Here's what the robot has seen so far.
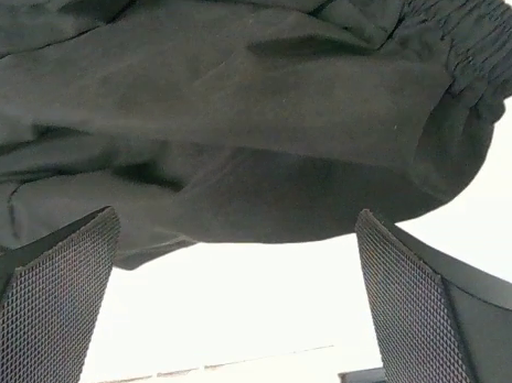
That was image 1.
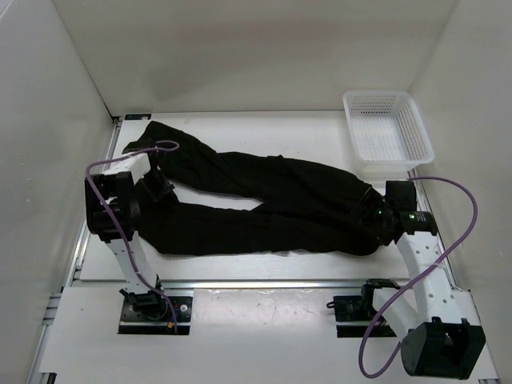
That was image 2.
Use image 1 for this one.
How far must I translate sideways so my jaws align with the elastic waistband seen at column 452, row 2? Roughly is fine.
88mm to the right

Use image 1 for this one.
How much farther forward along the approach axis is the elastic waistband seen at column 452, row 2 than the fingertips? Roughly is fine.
85mm

